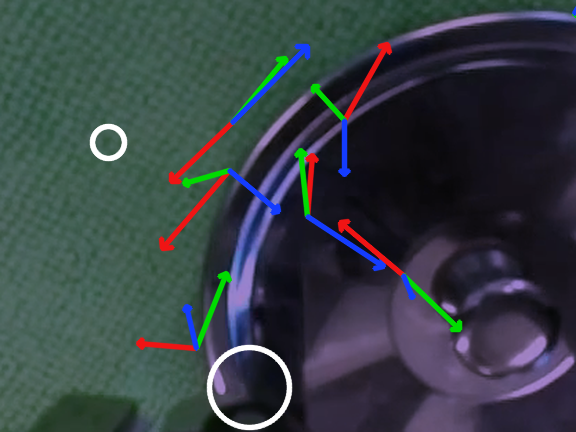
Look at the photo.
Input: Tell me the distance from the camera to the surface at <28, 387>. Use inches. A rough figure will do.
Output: 7
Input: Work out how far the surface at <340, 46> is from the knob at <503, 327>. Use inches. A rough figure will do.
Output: 2
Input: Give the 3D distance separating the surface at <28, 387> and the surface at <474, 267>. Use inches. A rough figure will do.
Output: 3
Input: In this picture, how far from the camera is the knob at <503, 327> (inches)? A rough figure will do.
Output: 6
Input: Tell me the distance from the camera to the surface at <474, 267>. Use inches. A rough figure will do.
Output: 6
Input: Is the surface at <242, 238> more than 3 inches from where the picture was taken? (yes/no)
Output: Yes.
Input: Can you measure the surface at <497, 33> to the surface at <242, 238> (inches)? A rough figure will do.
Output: 2
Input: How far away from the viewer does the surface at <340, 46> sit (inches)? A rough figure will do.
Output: 6
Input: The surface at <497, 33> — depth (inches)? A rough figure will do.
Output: 6
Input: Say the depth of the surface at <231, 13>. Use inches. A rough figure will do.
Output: 6
